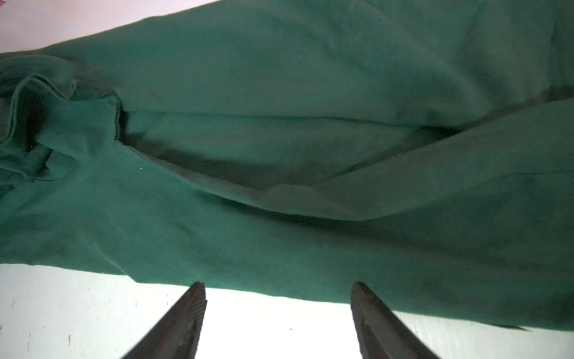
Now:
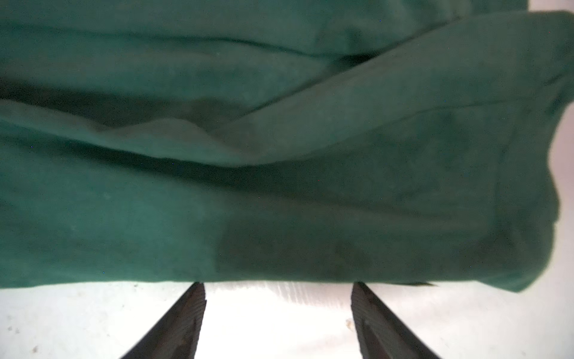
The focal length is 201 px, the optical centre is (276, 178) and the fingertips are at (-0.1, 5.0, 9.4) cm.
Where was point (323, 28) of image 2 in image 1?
[403, 107]
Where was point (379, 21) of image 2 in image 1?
[456, 105]
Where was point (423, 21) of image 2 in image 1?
[497, 103]
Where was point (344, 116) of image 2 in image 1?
[431, 185]
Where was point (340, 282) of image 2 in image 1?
[429, 315]
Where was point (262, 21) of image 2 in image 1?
[354, 105]
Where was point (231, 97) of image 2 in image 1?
[328, 160]
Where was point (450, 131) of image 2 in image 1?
[532, 192]
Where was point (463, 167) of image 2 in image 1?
[552, 223]
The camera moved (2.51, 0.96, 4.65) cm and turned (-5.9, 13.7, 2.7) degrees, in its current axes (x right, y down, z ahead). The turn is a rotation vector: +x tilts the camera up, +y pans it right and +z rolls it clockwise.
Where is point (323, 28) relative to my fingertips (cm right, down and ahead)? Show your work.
Same point in image 1: (403, 107)
Lens distortion: small
Without the rotation = (403, 107) rotated by (5.9, -13.7, -2.7) degrees = (344, 88)
Disparity in y = 88 − 28 = 60 px
Pixels from centre = 88 − 178 = -90 px
Depth = (focal length × move down − pixels from centre × move ahead) / disparity = (201 × 0.96 − (-90) × 4.65) / 60 = (192.96 − (-418.5)) / 60 = 611.46 / 60 = 10.2 cm
Right of the camera ≈ 2.4 cm
Down from the camera ≈ -7.2 cm
Offset = (right, down, depth) − fingertips = (2.4, -7.2, 10.2) − (-0.1, 5.0, 9.4) = (2.5, -12.2, 0.8) cm
Between the fingers? no
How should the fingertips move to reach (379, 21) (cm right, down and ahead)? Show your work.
Same point in image 1: (456, 105)
Lens distortion: small
Without the rotation = (456, 105) rotated by (5.9, -13.7, -2.7) degrees = (385, 88)
Disparity in y = 88 − 21 = 67 px
Pixels from centre = 88 − 178 = -90 px
Depth = (focal length × move down − pixels from centre × move ahead) / disparity = (201 × 0.96 − (-90) × 4.65) / 67 = (192.96 − (-418.5)) / 67 = 611.46 / 67 = 9.1 cm
Right of the camera ≈ 4.7 cm
Down from the camera ≈ -6.7 cm
Offset = (right, down, depth) − fingertips = (4.7, -6.7, 9.1) − (-0.1, 5.0, 9.4) = (4.8, -11.7, -0.3) cm
Between the fingers? no
